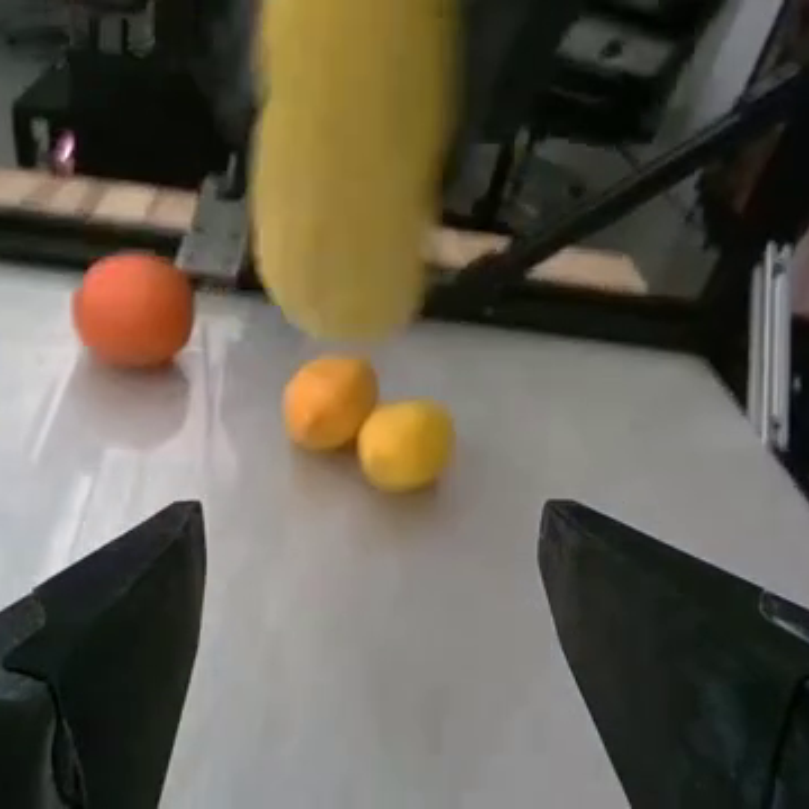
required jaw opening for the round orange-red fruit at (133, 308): 7.5 cm
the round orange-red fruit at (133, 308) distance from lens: 44.8 cm
